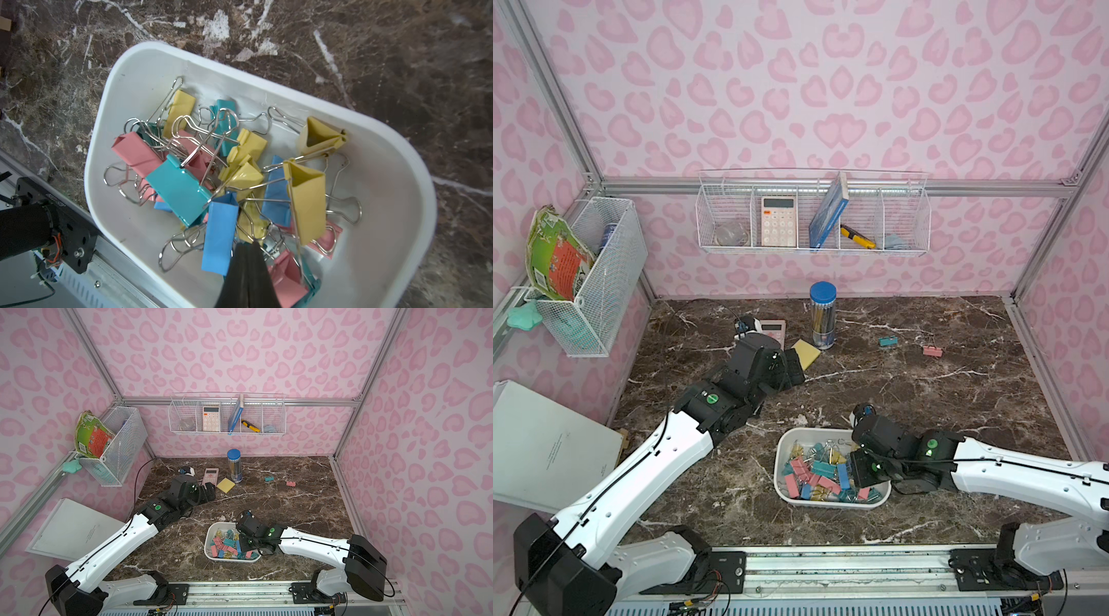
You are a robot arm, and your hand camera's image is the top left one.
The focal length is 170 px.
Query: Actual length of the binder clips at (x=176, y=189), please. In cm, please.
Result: around 4.9 cm
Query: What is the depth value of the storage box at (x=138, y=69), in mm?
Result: It's about 155 mm away.
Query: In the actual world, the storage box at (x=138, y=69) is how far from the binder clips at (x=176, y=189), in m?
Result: approx 0.108 m
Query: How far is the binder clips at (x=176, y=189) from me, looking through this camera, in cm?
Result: Roughly 13.0 cm from the viewpoint.
